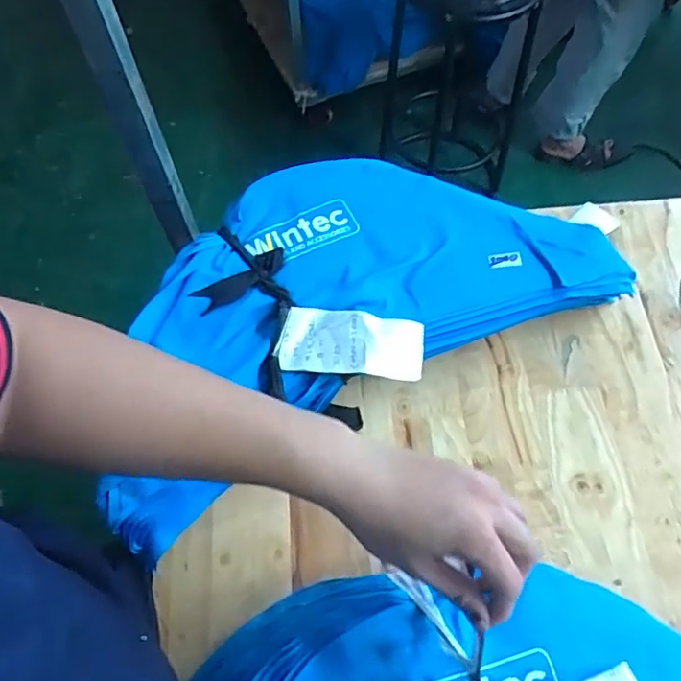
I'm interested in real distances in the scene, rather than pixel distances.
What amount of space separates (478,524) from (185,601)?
321 mm

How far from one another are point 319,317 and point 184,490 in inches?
7.96

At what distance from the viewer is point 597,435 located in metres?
0.604

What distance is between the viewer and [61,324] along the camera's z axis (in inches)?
14.22

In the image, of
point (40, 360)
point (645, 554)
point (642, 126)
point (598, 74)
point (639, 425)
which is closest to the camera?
point (40, 360)

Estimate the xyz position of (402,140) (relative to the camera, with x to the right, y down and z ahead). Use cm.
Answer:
(21.6, -69.8, 205.5)

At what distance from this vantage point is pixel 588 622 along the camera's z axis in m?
0.450

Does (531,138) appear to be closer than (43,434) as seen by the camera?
No

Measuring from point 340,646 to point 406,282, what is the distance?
1.092 feet

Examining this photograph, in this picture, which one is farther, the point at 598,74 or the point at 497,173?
the point at 497,173

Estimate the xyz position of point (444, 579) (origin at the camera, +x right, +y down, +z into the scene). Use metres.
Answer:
(0.066, 0.152, 0.375)

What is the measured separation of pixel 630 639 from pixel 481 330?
11.75 inches

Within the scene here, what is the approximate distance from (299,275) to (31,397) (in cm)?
30.2

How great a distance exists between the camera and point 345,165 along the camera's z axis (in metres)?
0.663

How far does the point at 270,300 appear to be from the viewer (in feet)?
1.925

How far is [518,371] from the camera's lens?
0.637m

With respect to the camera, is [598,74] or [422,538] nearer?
[422,538]

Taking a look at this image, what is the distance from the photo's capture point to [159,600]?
1.768 ft

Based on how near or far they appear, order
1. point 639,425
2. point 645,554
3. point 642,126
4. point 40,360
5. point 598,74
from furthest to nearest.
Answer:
point 642,126 → point 598,74 → point 639,425 → point 645,554 → point 40,360

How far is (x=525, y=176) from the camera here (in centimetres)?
186.5

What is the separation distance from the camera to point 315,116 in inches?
79.99

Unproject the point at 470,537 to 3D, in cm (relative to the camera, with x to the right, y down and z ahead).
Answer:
(7.7, 11.7, 35.1)

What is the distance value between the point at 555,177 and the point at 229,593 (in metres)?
1.704
